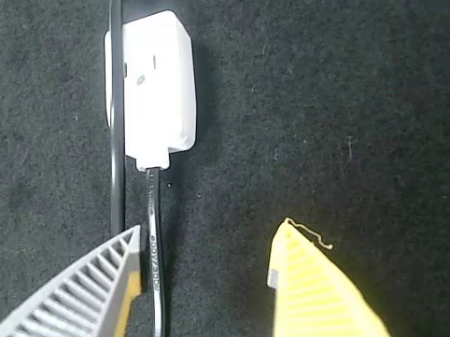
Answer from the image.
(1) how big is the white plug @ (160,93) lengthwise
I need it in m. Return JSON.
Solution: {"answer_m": 0.056}
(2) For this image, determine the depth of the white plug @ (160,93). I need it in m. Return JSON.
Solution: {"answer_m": 0.148}
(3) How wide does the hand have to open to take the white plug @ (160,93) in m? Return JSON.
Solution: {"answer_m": 0.026}
